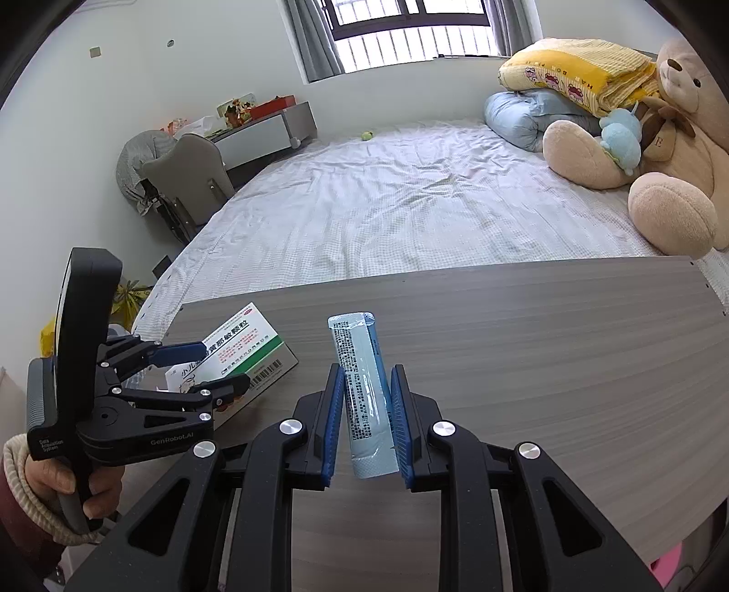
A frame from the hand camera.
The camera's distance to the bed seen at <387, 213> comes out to 586 mm.
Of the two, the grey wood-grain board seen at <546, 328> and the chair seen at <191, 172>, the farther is the chair.
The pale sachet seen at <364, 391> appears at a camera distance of 117 mm.
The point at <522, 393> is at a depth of 174 mm.
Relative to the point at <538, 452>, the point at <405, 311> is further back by 192 mm.
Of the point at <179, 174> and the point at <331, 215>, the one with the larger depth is the point at <179, 174>.
